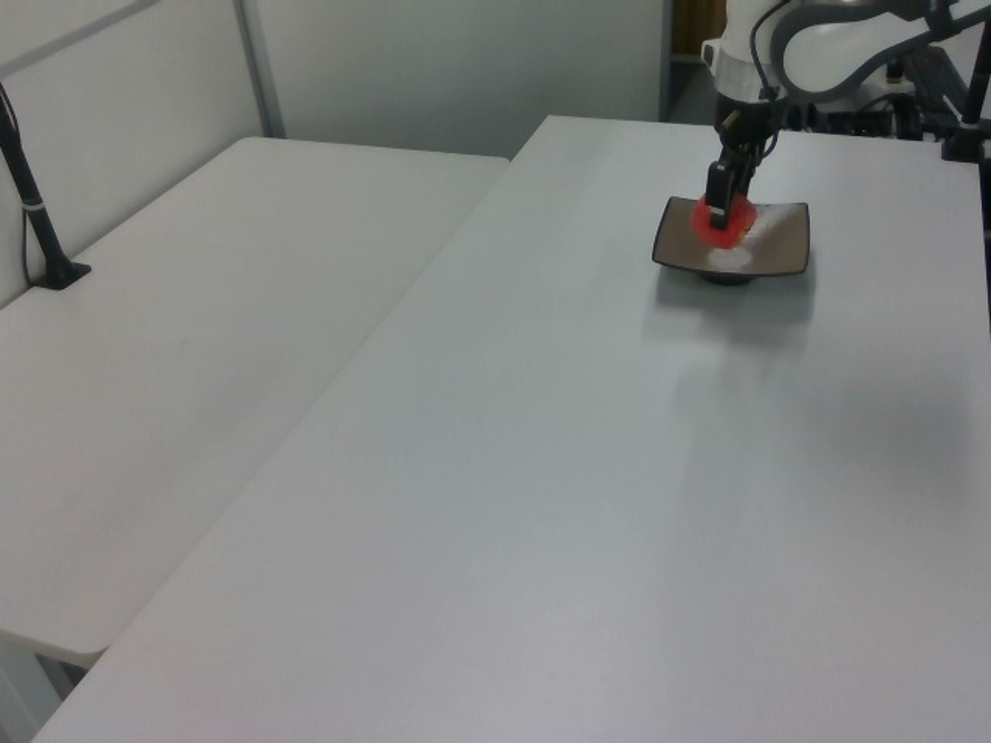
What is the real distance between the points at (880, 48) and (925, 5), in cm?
5.2
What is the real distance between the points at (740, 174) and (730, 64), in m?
0.14
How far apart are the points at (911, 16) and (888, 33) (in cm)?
2.4
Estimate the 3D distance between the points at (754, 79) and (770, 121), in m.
0.07
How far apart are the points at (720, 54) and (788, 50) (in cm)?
15.2
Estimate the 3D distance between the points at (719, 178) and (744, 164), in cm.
4.7
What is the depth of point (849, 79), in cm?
92.9
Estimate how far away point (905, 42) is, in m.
0.89
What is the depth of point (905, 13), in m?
0.88
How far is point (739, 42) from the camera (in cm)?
104.5
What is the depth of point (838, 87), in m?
0.94
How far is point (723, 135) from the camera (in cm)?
112.8
